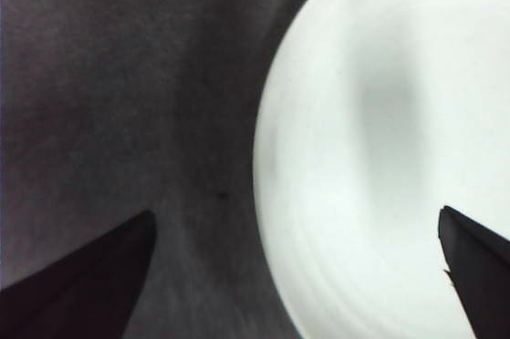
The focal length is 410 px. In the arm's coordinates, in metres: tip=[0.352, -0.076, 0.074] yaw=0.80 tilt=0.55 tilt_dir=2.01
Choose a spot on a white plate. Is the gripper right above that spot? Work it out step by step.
White plate: pixel (429, 129)
Going straight down, the gripper lands at: (282, 212)
Gap right in the image: about 0.072 m
Gap up in the image: about 0.035 m
Image right, in the arm's axes = (cos(yaw), sin(yaw)) = (cos(0.80), sin(0.80)) = (0.697, 0.717)
Image up, in the arm's axes = (-sin(yaw), cos(yaw)) = (-0.717, 0.697)
Move = gap right * image right + gap up * image up = 0.072 * (0.697, 0.717) + 0.035 * (-0.717, 0.697) = (0.025, 0.076) m
New position = tip + move = (0.352, -0.076) + (0.025, 0.076) = (0.377, 0.000) m
Length of the move = sqrt(0.025^2 + 0.076^2) = 0.080 m
Lined up (within 0.02 m)? 0.080 >= 0.02, so no
